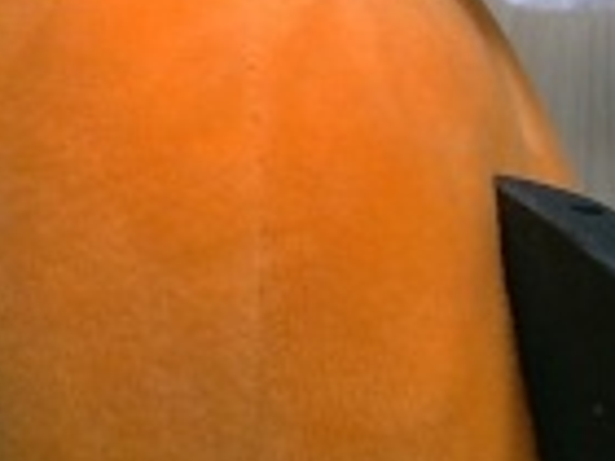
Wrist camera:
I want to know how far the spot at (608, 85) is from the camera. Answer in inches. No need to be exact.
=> 11 in
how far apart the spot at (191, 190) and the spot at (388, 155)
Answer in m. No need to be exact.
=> 0.02 m
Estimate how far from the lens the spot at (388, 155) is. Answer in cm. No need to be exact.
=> 9 cm
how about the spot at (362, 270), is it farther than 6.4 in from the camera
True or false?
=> false
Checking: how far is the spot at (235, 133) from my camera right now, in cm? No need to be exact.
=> 8 cm
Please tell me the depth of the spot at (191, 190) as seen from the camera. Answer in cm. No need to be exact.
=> 8 cm
